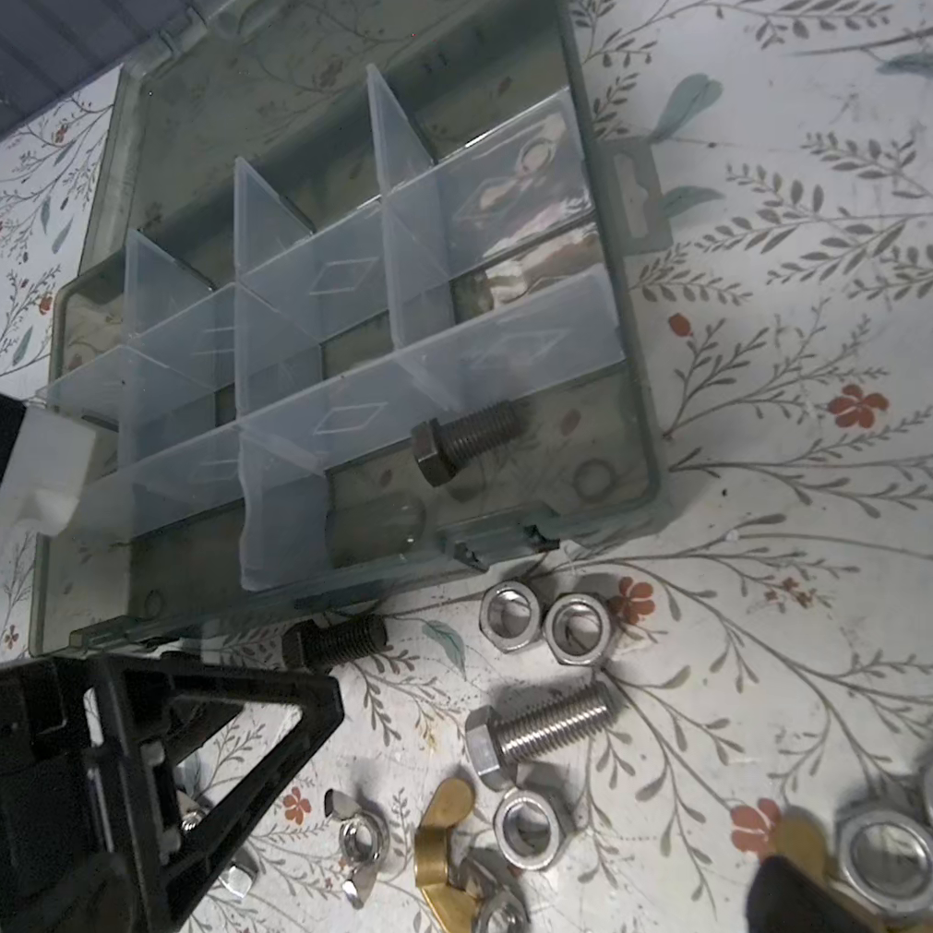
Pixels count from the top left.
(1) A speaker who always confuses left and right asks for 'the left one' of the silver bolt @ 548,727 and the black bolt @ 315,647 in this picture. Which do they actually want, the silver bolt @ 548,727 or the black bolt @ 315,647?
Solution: The silver bolt.
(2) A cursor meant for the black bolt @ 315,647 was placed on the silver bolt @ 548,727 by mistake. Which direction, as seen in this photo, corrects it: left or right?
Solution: Left.
